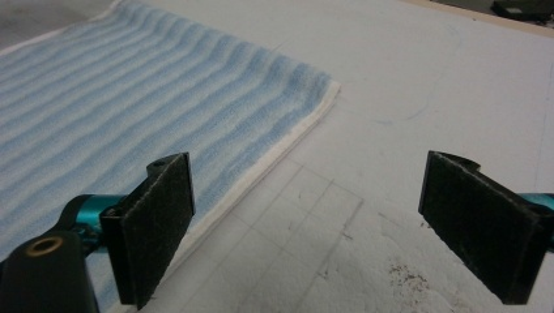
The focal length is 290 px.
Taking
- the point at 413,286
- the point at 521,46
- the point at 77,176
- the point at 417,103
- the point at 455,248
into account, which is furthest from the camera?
the point at 521,46

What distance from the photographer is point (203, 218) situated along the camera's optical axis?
146 millimetres

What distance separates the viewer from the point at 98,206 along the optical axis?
73 mm

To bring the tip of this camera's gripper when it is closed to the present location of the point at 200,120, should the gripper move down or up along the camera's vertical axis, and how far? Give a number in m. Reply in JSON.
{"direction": "up", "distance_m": 0.031}

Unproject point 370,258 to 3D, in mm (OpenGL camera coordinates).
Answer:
(44, -48, -133)

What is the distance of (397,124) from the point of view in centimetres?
19.1

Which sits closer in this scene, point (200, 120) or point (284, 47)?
point (200, 120)

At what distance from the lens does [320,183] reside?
0.529ft

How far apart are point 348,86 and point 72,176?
0.634 ft

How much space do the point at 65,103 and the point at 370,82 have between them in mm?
228

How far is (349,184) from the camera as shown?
0.527ft

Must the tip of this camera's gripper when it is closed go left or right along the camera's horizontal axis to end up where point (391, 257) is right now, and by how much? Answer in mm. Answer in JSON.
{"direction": "right", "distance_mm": 45}

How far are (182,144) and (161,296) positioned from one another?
89mm

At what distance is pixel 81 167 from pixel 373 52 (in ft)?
0.778

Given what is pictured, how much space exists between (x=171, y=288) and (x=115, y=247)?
0.075m

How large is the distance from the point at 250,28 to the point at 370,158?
18.6 centimetres

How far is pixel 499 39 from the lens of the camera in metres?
0.260

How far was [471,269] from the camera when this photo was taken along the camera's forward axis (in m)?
0.076

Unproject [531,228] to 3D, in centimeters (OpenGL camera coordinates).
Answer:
(5.3, -1.5, -5.9)

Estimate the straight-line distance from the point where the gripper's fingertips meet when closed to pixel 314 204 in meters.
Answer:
0.046

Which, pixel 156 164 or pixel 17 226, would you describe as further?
pixel 17 226

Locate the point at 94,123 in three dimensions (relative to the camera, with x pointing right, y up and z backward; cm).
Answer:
(-12.4, 2.2, -19.2)

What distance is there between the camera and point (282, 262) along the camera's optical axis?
0.435ft

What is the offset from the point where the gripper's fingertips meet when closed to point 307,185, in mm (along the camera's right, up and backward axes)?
(9, -10, -48)

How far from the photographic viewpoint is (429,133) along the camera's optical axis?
185 mm

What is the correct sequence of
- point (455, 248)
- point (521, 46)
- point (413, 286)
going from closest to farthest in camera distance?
1. point (455, 248)
2. point (413, 286)
3. point (521, 46)

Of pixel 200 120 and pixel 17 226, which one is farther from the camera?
pixel 200 120
